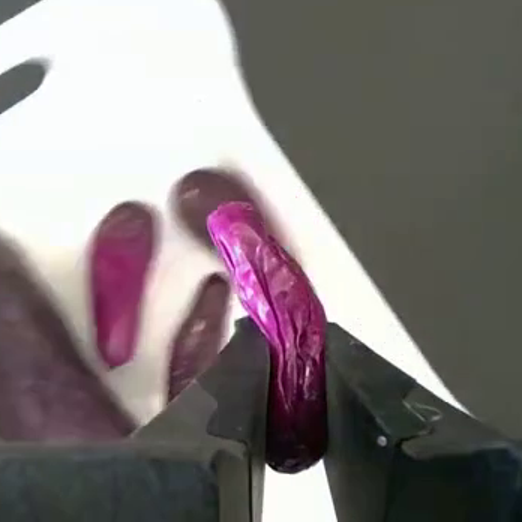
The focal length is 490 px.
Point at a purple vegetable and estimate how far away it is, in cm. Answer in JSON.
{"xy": [123, 246], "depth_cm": 19.9}
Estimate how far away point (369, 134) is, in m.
0.225
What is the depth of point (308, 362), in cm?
8.7
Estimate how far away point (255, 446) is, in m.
0.073
